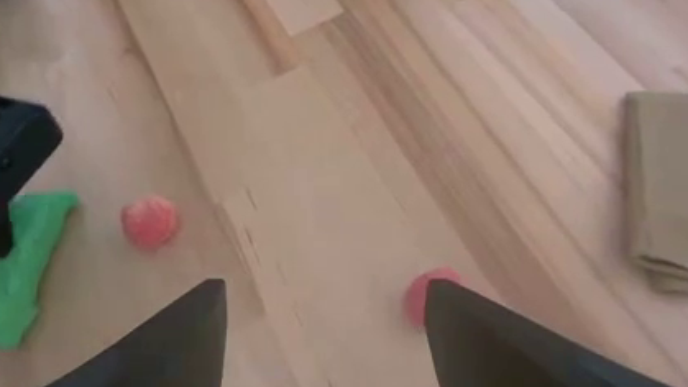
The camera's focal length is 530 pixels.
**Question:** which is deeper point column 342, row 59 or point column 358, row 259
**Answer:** point column 342, row 59

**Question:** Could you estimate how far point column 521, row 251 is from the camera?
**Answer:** roughly 11.4 in

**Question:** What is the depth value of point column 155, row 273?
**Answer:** roughly 11.3 in

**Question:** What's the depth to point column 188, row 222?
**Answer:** roughly 11.8 in

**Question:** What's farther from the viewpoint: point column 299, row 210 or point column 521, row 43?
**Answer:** point column 521, row 43

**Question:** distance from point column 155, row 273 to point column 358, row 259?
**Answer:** roughly 4.4 in

